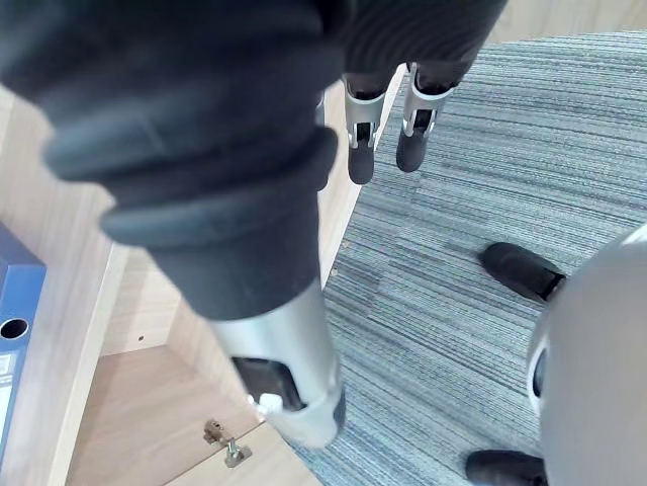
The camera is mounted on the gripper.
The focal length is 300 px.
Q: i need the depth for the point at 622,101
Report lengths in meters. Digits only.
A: 0.475
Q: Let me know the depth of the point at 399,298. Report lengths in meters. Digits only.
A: 0.619
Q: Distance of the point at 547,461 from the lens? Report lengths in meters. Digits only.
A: 0.133
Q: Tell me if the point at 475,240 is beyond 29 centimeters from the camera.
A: Yes.
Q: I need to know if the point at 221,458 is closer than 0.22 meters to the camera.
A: No.
